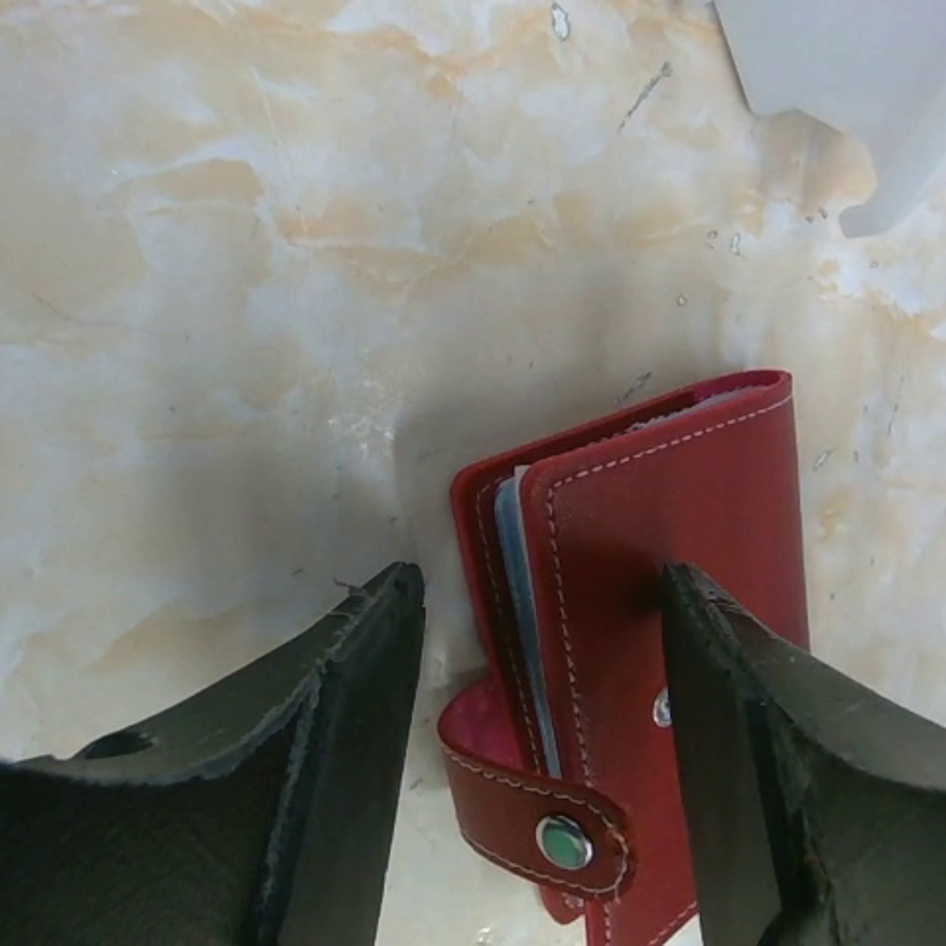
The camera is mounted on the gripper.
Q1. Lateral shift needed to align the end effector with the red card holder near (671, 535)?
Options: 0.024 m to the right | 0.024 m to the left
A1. 0.024 m to the right

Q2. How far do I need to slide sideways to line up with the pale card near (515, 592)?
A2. 0.003 m to the left.

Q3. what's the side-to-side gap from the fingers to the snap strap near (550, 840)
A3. 0.003 m to the right.

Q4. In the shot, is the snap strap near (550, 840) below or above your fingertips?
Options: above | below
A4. below

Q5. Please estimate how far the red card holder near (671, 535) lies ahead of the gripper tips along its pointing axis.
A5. 0.008 m.

